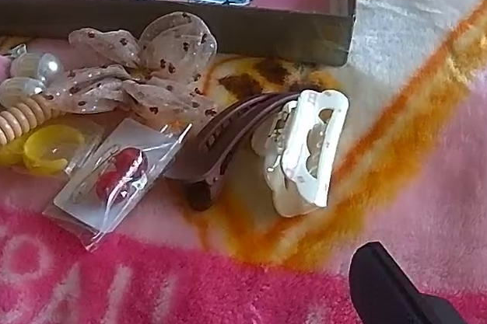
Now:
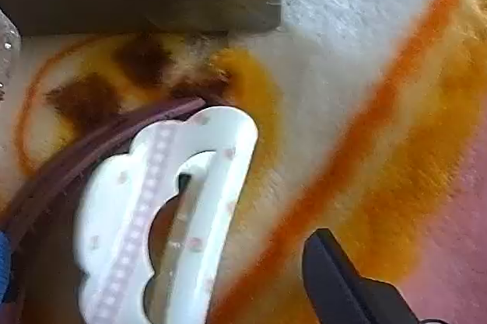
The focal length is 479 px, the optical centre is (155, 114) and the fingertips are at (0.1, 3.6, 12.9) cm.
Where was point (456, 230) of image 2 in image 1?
[438, 160]
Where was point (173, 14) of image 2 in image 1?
[289, 49]
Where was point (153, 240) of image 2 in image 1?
[309, 141]
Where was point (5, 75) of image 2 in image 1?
[205, 61]
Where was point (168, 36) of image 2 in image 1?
[284, 61]
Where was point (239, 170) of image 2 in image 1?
[342, 118]
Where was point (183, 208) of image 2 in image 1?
[321, 129]
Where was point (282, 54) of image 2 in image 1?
[347, 76]
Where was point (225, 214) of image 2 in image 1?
[337, 136]
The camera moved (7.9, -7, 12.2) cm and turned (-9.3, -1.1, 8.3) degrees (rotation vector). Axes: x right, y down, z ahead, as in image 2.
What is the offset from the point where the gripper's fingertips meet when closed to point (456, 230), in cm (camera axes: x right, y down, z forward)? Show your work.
In image 1: (438, 160)
Lens distortion: too large to triangulate
Depth: about 11.5 cm
Right of the camera: about 8.6 cm
Down from the camera: about 3.3 cm
Offset = (right, down, depth) - fingertips = (8.6, 3.3, 11.5) - (0.1, 3.6, 12.9) = (8.5, -0.3, -1.4) cm
Between the fingers? no
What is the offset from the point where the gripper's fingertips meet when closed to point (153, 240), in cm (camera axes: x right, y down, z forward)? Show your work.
In image 1: (309, 141)
Lens distortion: small
With the camera's turn undone = (309, 141) rotated by (9.3, 1.1, -8.3) degrees = (317, 40)
Parallax in y = 40 - 240 = -200 px
Pixels from centre = 40 - 114 = -74 px
Depth = (focal length * move down - pixels from centre * move ahead) / parallax = (479 * (-7) - (-74) * 12.2) / (-200) = (-3353 - (-902.8)) / (-200) = -2450.2 / (-200) = 12.3 cm
Right of the camera = (x - centre x) * depth / focal length = (153 - 155) * 12.3 / 479 = -0.1 cm
Down from the camera = (y - centre y) * depth / focal length = (240 - 114) * 12.3 / 479 = 3.2 cm
Offset = (right, down, depth) - fingertips = (-0.1, 3.2, 12.3) - (0.1, 3.6, 12.9) = (-0.2, -0.4, -0.6) cm
Between the fingers? yes
